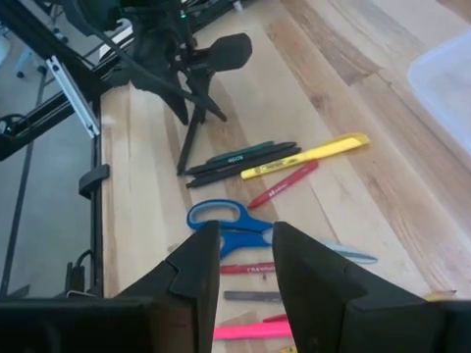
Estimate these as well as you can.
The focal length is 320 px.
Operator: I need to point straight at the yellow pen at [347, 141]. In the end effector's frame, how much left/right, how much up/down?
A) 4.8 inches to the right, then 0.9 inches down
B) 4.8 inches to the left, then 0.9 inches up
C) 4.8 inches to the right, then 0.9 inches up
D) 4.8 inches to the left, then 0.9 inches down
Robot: A) 4.8 inches to the right, then 0.9 inches down
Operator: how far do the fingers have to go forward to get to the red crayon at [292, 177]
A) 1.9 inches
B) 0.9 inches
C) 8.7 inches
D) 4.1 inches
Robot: C) 8.7 inches
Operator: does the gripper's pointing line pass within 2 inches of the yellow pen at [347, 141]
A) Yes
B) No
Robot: B) No
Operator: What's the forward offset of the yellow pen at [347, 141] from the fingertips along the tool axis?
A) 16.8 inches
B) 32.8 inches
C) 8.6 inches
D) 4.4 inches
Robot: C) 8.6 inches
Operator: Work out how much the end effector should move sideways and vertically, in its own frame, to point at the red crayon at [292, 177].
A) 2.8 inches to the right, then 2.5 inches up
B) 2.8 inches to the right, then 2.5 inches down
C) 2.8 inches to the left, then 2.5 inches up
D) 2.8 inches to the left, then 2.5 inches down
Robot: B) 2.8 inches to the right, then 2.5 inches down
